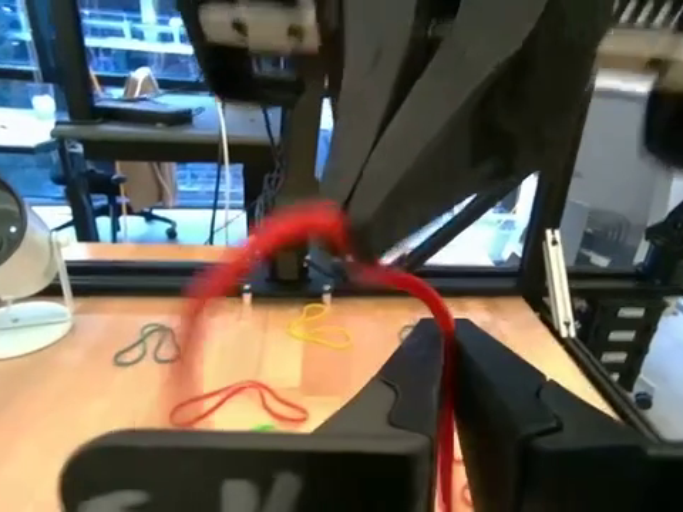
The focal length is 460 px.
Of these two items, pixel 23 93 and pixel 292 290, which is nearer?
pixel 292 290

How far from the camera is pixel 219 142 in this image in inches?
38.77

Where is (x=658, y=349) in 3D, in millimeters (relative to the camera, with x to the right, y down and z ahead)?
(1391, 410, 1874)

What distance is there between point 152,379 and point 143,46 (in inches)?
121.99

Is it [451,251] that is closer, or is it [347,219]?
[347,219]

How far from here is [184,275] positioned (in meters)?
0.68

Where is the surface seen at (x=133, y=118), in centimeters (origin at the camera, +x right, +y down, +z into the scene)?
(-43.9, -29.2, 102.8)

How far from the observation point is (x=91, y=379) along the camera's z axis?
0.49 metres

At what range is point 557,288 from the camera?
0.61 meters

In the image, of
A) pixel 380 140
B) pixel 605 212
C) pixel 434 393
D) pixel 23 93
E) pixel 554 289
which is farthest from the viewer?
pixel 23 93

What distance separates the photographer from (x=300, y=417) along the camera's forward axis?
17.56 inches

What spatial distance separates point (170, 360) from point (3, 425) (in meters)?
0.14

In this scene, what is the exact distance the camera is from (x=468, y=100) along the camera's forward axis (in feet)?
0.30

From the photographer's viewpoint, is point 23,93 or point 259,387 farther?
point 23,93

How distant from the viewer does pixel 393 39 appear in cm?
10.5

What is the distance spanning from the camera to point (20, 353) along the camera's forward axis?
20.52 inches

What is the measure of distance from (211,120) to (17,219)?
64.7 cm

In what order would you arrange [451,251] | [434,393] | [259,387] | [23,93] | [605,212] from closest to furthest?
1. [434,393]
2. [259,387]
3. [451,251]
4. [605,212]
5. [23,93]

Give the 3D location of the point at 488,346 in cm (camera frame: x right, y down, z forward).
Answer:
(2.8, 1.7, 8.5)

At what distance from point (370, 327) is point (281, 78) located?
1.478 ft

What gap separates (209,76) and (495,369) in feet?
0.46

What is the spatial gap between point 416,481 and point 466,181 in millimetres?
78

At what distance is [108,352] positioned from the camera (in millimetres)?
533
